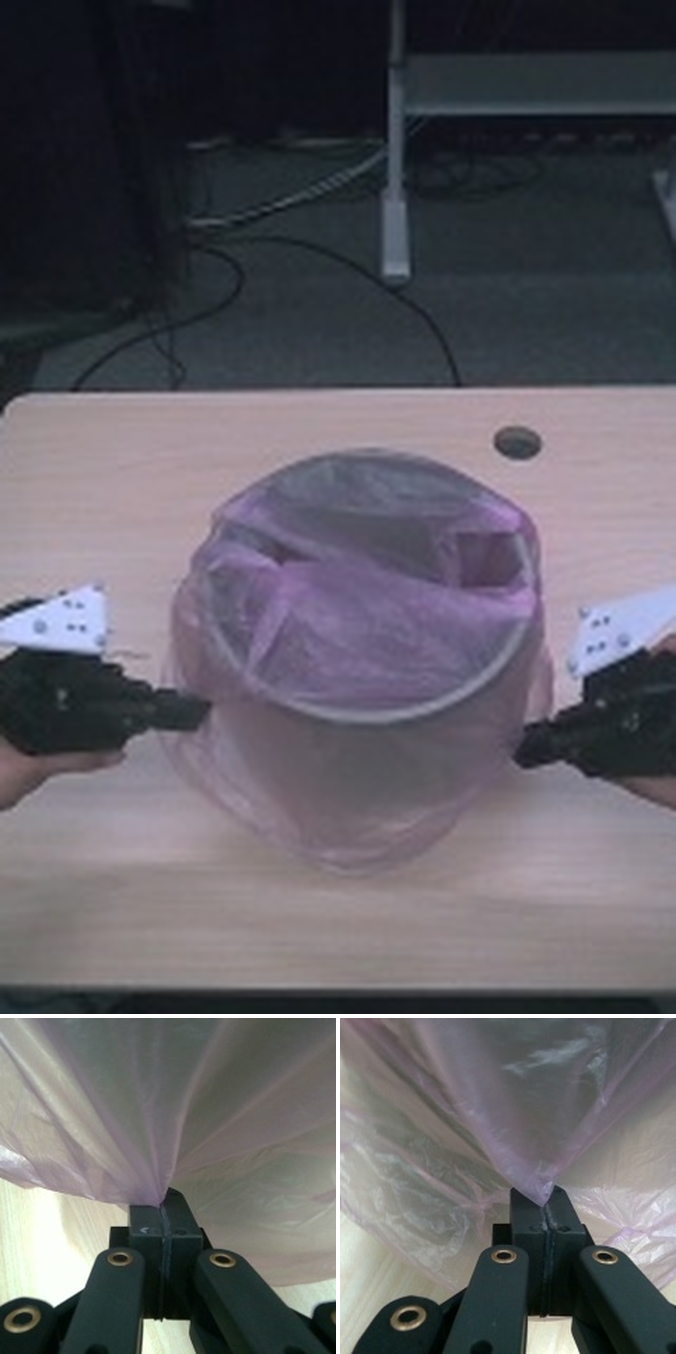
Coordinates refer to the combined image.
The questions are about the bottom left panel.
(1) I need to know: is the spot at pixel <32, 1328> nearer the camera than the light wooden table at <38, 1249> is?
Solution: yes
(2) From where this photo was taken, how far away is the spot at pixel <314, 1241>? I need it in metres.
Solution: 0.201 metres
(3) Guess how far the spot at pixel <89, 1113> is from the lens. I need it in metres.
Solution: 0.091 metres
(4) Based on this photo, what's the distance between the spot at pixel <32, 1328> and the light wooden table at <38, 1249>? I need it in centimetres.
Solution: 16.4 centimetres
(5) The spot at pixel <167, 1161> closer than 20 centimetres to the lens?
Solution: yes
